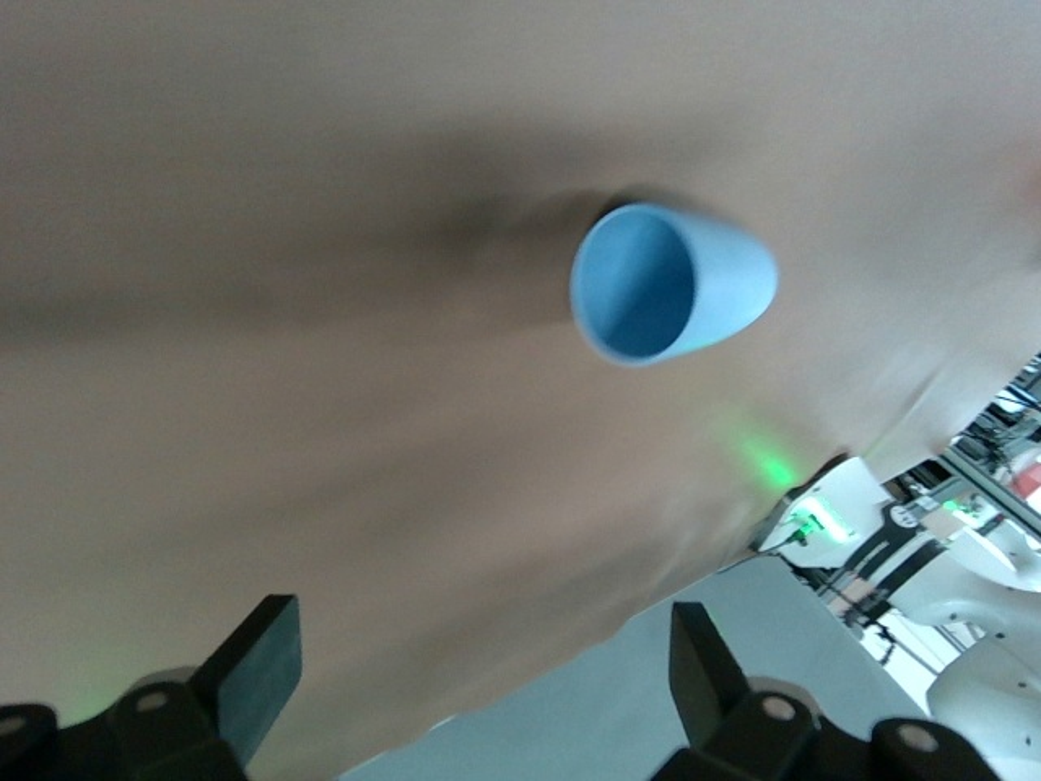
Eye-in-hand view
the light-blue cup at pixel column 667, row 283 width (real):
7.9 centimeters
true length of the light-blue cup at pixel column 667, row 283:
11.2 centimeters
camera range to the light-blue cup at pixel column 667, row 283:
34.6 centimeters
